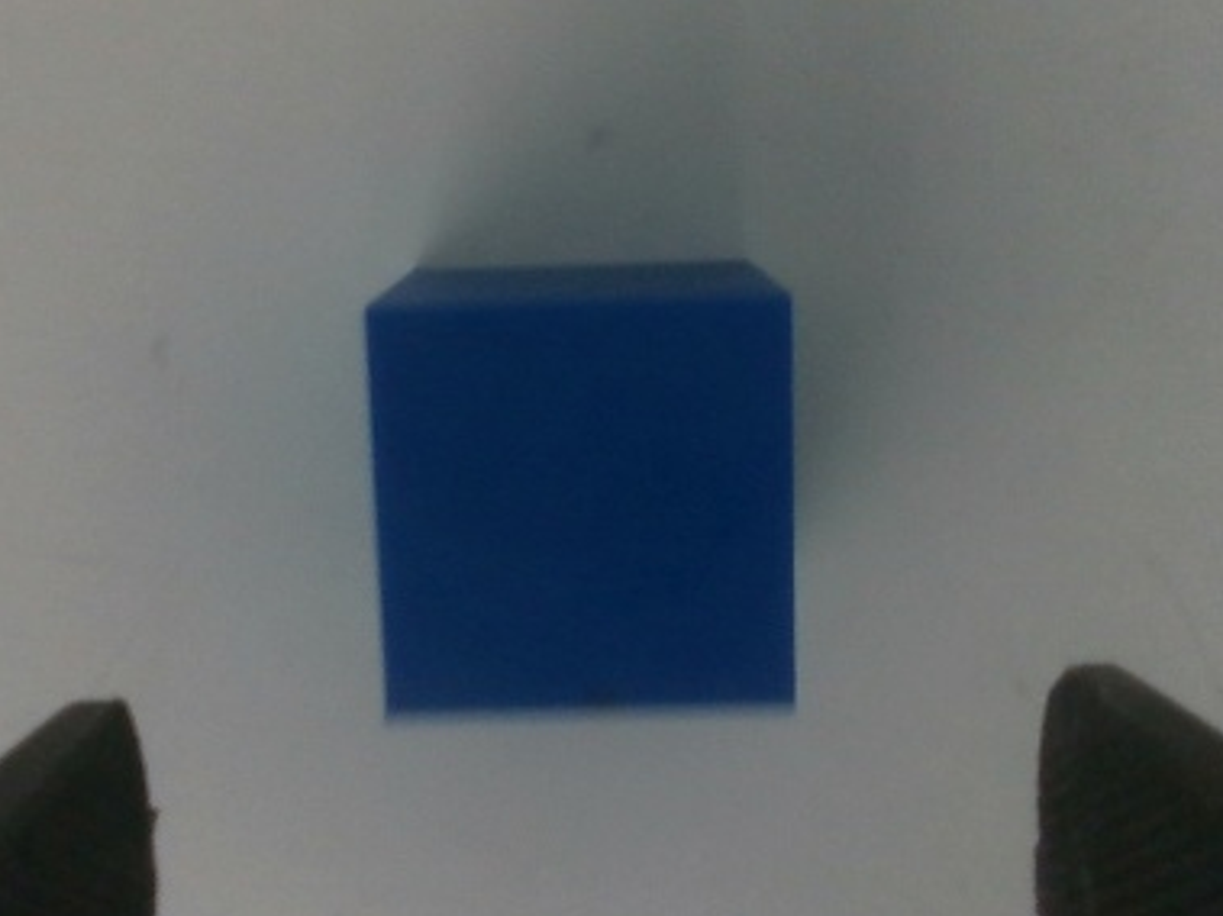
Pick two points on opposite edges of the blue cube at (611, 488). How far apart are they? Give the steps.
True size ≈ 4.9 cm
Opposite edges: (375, 494), (791, 485)
Size in the image = √((791 - 375)² + (494 - 485)²) = 416 px
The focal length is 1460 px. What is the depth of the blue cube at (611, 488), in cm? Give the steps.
Distance from the camera = focal length · true size / size in the image = 1460 · 4.9 / 416 = 17.2 cm
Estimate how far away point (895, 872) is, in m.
0.233
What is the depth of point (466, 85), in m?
0.214
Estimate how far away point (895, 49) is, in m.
0.212
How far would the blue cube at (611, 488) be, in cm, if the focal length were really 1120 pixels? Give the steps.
Distance from the camera = focal length · true size / size in the image = 1120 · 4.9 / 416 = 13.2 cm
